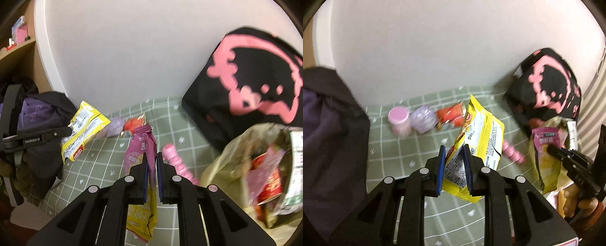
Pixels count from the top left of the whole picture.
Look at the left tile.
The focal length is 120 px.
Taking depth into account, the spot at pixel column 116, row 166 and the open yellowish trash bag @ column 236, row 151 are 28.8cm apart.
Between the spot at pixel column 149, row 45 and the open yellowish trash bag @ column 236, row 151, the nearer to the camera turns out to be the open yellowish trash bag @ column 236, row 151.
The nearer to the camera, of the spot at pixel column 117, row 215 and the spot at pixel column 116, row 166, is the spot at pixel column 117, row 215.
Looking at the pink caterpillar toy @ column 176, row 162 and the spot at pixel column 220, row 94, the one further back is the pink caterpillar toy @ column 176, row 162.
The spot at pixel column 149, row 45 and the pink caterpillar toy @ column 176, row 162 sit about 31.3cm from each other.
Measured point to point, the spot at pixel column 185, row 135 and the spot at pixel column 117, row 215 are 26.8cm apart.
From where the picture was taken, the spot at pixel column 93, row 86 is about 38.3cm away.
